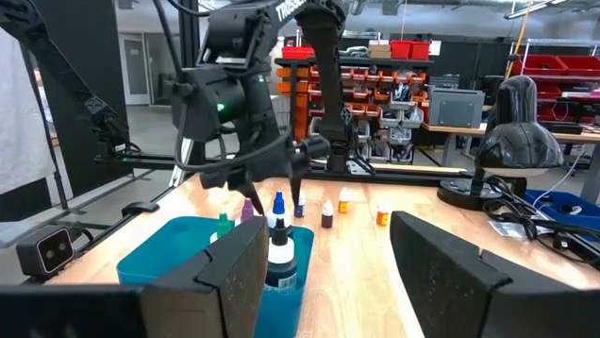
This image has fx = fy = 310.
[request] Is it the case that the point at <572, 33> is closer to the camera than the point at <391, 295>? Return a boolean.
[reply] false
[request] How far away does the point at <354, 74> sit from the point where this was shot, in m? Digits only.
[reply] 2.22
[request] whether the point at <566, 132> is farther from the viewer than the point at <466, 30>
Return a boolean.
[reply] false
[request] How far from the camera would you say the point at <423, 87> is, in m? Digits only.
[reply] 2.26
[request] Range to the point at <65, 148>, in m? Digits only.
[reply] 2.45
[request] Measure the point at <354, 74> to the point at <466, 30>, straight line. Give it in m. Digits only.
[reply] 2.93
